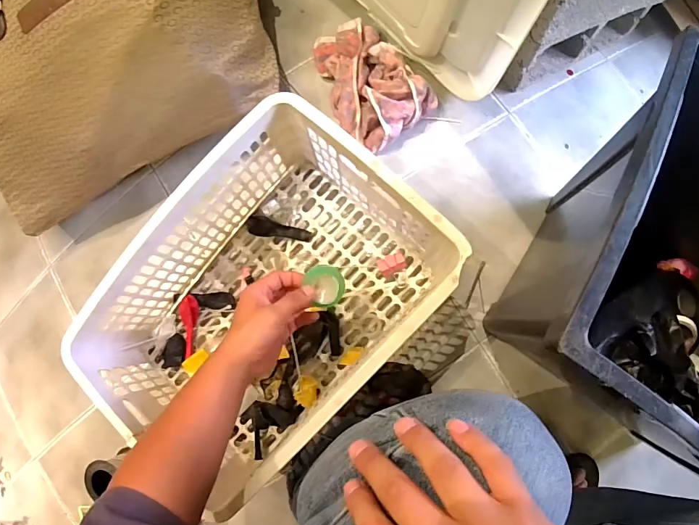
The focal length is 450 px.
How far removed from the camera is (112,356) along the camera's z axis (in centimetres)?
60.8

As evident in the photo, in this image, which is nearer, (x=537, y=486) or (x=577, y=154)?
(x=537, y=486)

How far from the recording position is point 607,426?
63.5cm

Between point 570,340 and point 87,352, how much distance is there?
602 mm

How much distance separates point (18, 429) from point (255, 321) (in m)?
0.746

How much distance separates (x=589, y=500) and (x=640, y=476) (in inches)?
9.09

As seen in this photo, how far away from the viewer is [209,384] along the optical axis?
425 millimetres

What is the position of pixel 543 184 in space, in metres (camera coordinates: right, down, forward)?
(0.333, -0.144, 0.717)

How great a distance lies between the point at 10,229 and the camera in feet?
2.630

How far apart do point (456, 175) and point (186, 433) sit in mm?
566

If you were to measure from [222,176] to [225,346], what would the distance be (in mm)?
235

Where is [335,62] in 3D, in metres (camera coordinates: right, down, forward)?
(-0.023, -0.350, 0.724)

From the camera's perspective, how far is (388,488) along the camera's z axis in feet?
0.739

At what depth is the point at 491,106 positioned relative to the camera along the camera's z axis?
2.443ft

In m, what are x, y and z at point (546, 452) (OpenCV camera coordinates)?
(0.123, 0.114, 0.239)

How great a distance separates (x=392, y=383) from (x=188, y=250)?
0.371 metres

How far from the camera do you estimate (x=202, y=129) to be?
0.680 meters

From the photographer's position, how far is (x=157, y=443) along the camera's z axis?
37.3 centimetres

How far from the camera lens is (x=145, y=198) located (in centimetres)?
78.4
